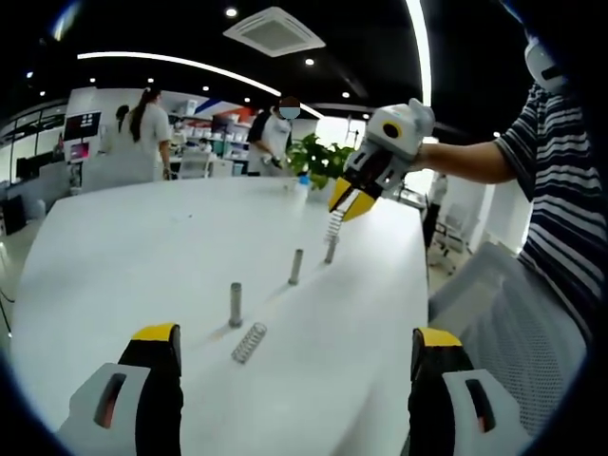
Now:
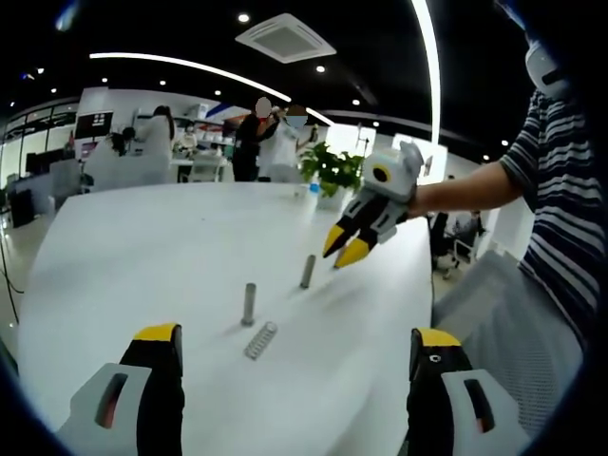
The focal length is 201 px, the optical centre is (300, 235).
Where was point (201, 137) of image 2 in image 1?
[190, 133]
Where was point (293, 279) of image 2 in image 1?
[281, 276]
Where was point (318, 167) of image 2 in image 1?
[308, 160]
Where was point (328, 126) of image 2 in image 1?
[317, 119]
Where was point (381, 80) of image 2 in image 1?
[371, 72]
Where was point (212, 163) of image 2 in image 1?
[201, 159]
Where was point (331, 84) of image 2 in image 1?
[320, 77]
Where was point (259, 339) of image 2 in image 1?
[248, 342]
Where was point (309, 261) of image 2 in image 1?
[296, 256]
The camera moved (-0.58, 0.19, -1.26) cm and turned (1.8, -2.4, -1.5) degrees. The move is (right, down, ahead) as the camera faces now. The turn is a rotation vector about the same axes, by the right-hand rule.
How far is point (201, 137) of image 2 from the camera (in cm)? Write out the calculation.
In image 1: (190, 133)
Lens distortion: too large to triangulate
Estimated depth ~ 403.4 cm
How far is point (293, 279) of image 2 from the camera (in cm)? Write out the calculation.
In image 1: (281, 276)
Lens distortion: small
Corrected for the turn = (281, 276) rotated by (-1.8, 2.4, 1.5) degrees = (288, 282)
Parallax in x = 288 - 293 = -5 px, too small to triangulate
Estimated depth ~ 34.2 cm
